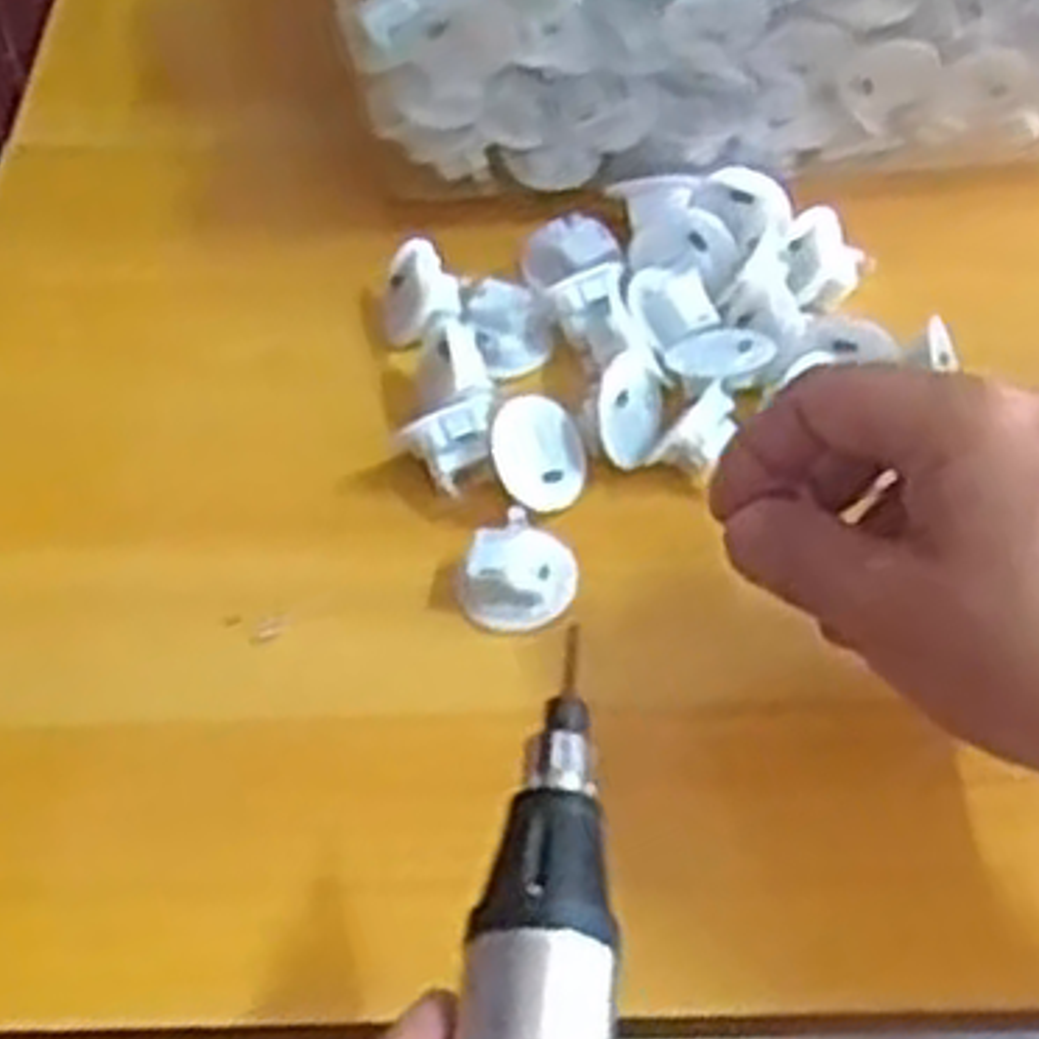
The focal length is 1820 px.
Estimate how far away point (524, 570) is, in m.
0.50
